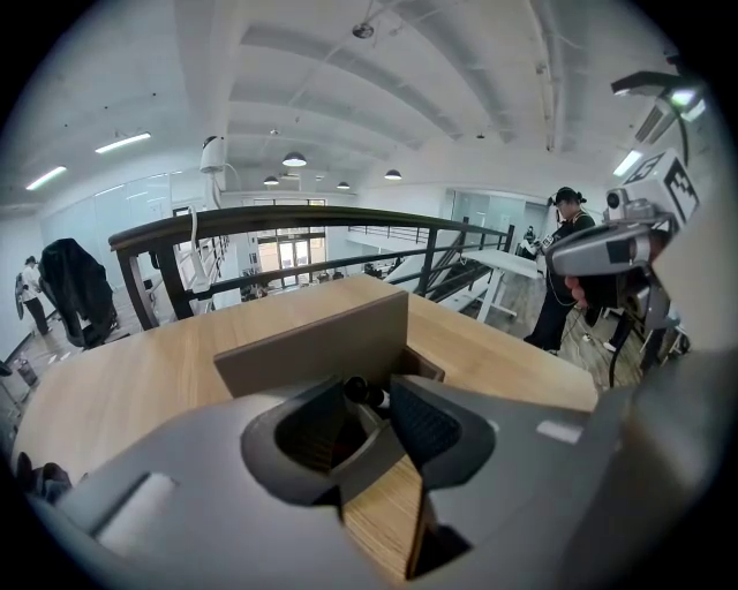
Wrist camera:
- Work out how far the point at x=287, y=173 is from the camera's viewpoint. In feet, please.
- 15.1 feet.
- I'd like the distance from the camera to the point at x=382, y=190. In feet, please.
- 18.2 feet.
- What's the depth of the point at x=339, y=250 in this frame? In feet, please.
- 23.0 feet.
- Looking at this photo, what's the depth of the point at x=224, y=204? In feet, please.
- 13.3 feet.
